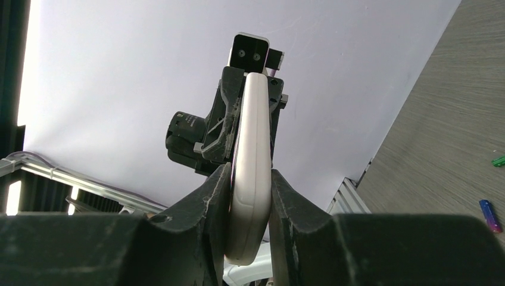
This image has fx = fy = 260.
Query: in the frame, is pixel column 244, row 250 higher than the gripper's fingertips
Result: no
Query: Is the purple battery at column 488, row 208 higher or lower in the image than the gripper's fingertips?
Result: lower
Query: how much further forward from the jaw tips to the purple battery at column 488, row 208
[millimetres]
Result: 66
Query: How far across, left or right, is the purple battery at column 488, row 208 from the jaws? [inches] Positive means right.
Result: 12.2
